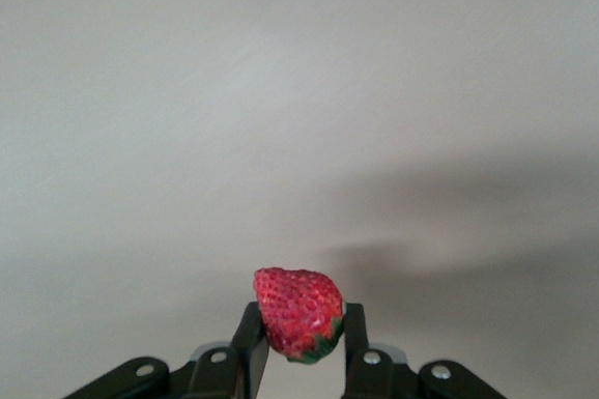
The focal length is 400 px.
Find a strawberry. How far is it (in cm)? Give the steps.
Location: (298, 312)
Endpoints: (293, 359), (300, 270)
Span in the image = √((300 - 293)² + (359 - 270)²) = 89 px
Actual span ≈ 3.0 cm
Depth = focal length · actual span / span in the image = 400 · 3.0 / 89 = 13.5 cm
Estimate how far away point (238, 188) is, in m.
0.222
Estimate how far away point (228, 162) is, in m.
0.221
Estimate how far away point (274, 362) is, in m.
0.231
